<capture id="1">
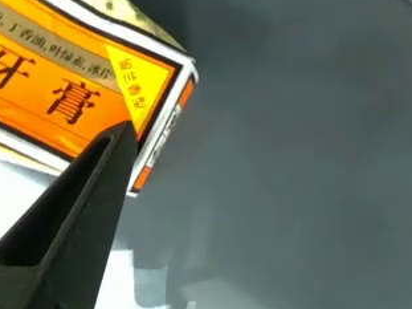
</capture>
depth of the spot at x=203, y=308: 17.8 cm
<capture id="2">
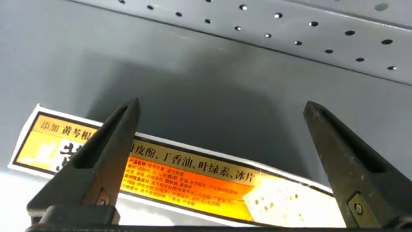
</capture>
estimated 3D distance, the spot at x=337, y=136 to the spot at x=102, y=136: 10.6 cm
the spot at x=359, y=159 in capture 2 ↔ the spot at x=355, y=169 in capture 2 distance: 0.8 cm
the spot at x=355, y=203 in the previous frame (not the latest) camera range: 18.2 cm
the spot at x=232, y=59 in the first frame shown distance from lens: 17.8 cm
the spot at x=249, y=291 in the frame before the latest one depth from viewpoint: 17.9 cm
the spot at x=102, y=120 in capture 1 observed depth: 15.6 cm
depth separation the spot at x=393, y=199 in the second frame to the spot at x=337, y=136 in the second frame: 2.7 cm
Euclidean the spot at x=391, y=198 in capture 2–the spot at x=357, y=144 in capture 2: 2.8 cm
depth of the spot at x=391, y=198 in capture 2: 6.9 cm
